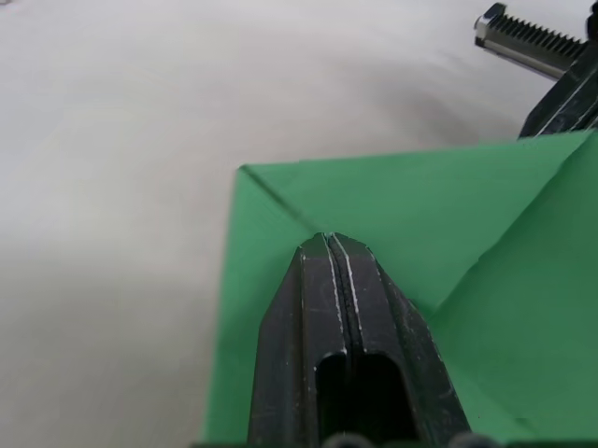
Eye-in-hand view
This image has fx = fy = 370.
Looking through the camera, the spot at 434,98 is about 18.2 cm away.
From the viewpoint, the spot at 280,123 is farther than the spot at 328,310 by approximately 8.9 cm.
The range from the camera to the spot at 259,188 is 11.2 cm.
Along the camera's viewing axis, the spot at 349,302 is 6.4 cm out.
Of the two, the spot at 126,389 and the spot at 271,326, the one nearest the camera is the spot at 271,326.
